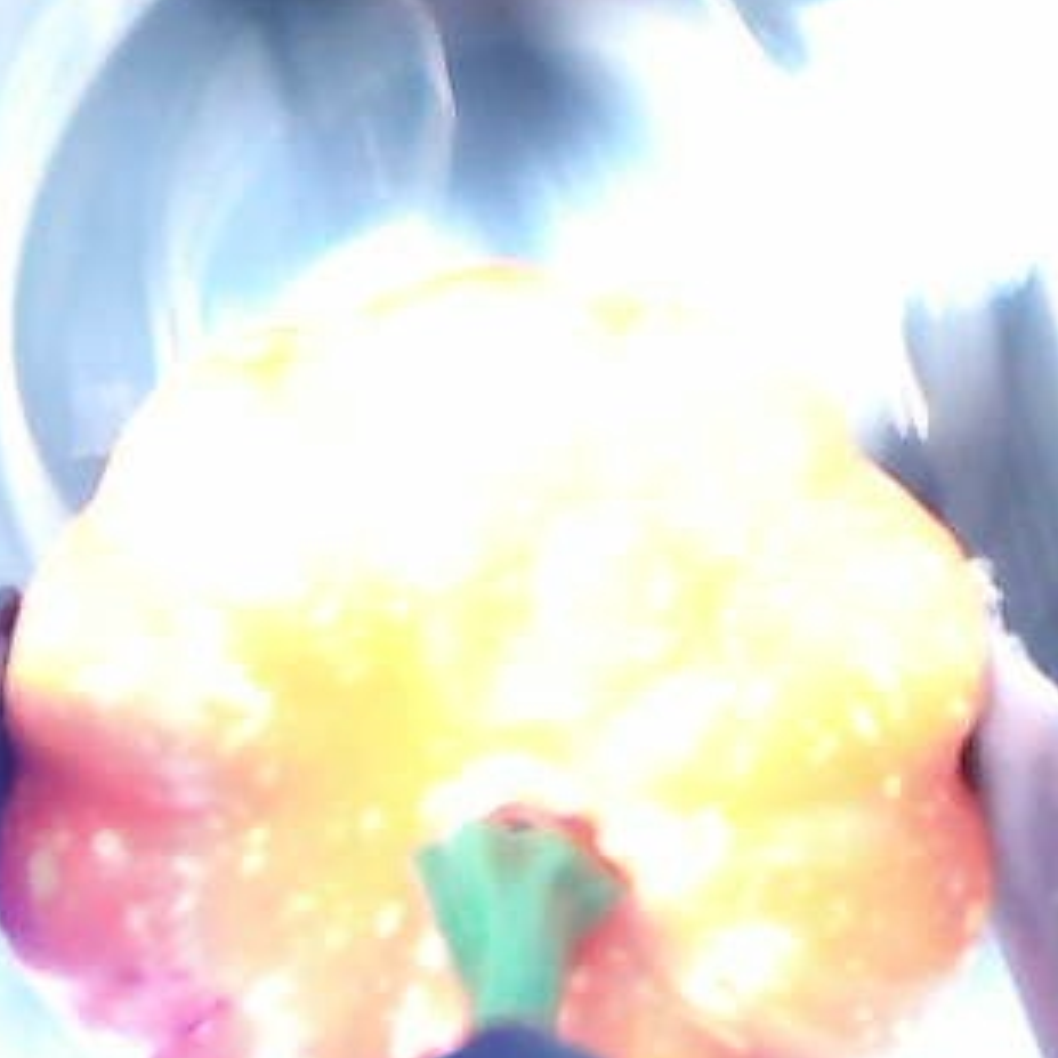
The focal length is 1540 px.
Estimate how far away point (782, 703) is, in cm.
11.0
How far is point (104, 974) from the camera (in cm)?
10.9
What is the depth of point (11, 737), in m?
0.123
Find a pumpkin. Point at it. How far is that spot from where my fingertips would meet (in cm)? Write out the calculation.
Where the fingertips would meet: pixel (488, 628), depth ~ 13.4 cm
Pumpkin: pixel (498, 710), depth ~ 10.9 cm
Ahead = object depth - fingertip depth = 10.9 - 13.4 = -2.5 cm
Right of the fingertips ~ 0.1 cm
Down from the fingertips ~ 0.1 cm
Distance = sqrt(ahead**2 + right**2 + down**2) = sqrt((-2.5)**2 + 0.1**2 + 0.1**2) = 2.5 cm
